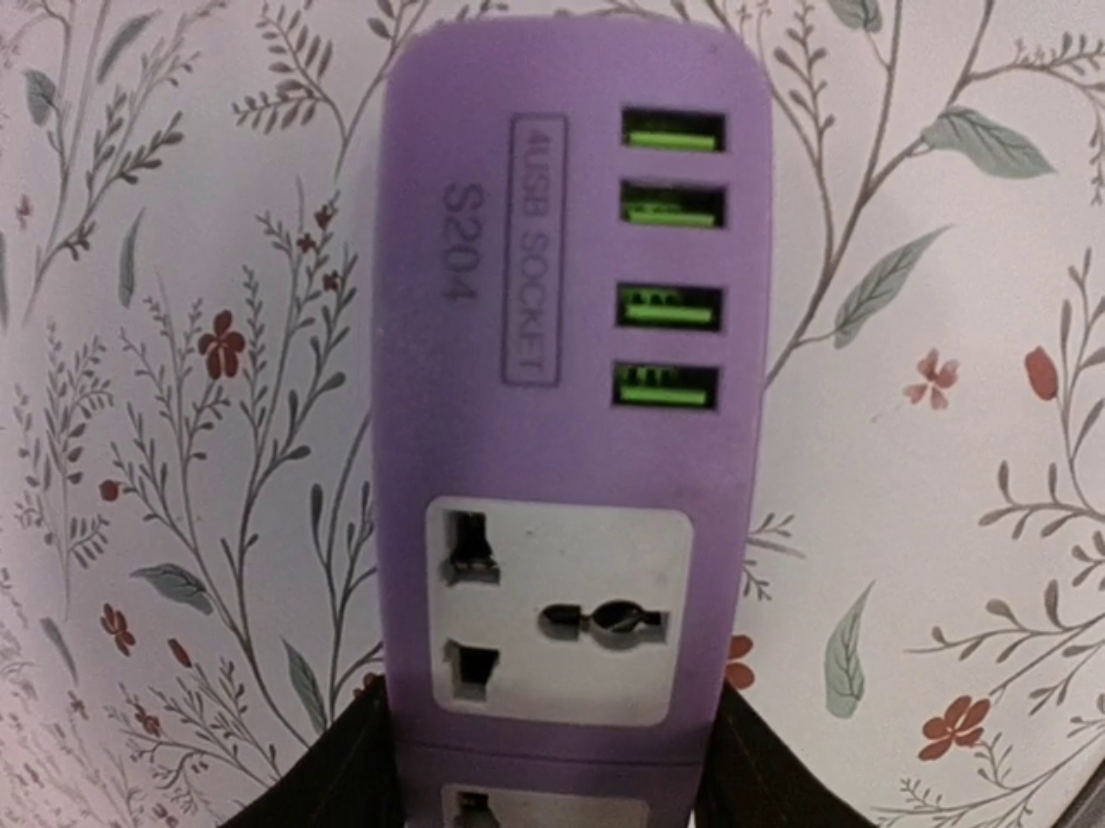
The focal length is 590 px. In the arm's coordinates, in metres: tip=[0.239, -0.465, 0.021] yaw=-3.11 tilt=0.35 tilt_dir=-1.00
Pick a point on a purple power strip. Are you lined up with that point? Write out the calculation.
Purple power strip: pixel (496, 357)
Going straight down, the gripper lands at: (549, 710)
Gap right in the image ≈ -0.003 m
Gap up in the image ≈ 0.061 m
Image right, in the arm's axes = (cos(yaw), sin(yaw)) = (cos(-3.11), sin(-3.11)) = (-1.000, -0.032)
Image up, in the arm's axes = (-sin(yaw), cos(yaw)) = (0.032, -1.000)
Move = gap right × image right + gap up × image up = -0.003 × (-1.000, -0.032) + 0.061 × (0.032, -1.000) = (0.005, -0.061) m
Target = tip + move = (0.239, -0.465) + (0.005, -0.061) = (0.244, -0.526) m
Distance to move = √(0.005² + (-0.061)²) = 0.061 m
Lined up (within 0.02 m)? 0.061 ≥ 0.02, so no
